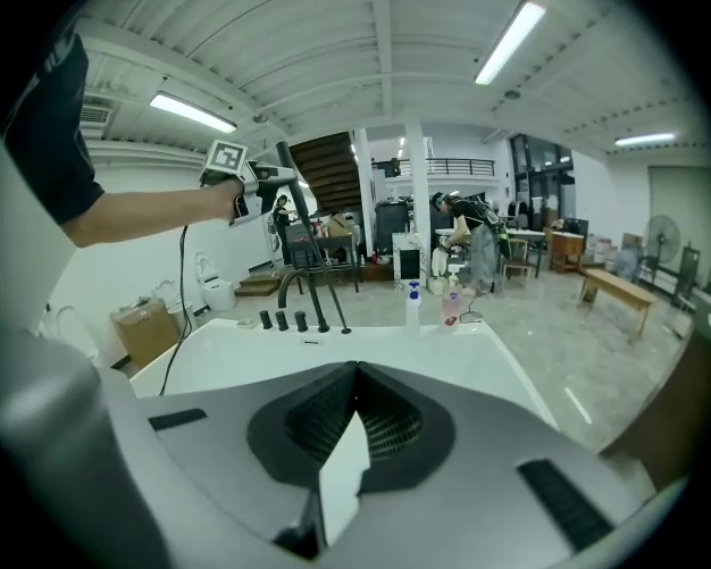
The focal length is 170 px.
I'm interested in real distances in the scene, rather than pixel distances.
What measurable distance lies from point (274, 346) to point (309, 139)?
3229 millimetres

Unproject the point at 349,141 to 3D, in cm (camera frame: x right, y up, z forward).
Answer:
(-12.7, 264.9, 261.4)

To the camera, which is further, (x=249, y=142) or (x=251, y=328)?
(x=249, y=142)

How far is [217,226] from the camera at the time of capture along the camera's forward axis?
8.606 ft

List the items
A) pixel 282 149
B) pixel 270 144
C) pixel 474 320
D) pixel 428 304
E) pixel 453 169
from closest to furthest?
pixel 282 149, pixel 474 320, pixel 428 304, pixel 270 144, pixel 453 169

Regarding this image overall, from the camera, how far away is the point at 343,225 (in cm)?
266.3

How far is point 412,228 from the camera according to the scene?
7.970 feet

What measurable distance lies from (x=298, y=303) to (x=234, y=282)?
179.2cm

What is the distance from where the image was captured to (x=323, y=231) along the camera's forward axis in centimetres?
269.8

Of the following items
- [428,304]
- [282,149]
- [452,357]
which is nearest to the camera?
[282,149]

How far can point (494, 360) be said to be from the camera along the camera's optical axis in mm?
445

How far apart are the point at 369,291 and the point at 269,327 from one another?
1.861 metres

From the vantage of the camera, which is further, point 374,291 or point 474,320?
point 374,291

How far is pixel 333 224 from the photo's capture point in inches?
104.07

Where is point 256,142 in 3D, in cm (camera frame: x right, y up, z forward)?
(-179.3, 253.0, 227.8)

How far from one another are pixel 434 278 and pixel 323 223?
2450 millimetres

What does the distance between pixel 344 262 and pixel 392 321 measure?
152.9 cm

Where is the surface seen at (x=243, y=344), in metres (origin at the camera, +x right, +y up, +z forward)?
(-0.579, -0.313, 0.773)

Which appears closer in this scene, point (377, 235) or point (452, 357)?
point (452, 357)

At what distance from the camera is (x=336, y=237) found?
90.25 inches

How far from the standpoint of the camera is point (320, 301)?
238.7 centimetres

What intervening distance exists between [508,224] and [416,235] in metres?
2.813

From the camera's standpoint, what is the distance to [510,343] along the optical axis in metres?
1.100
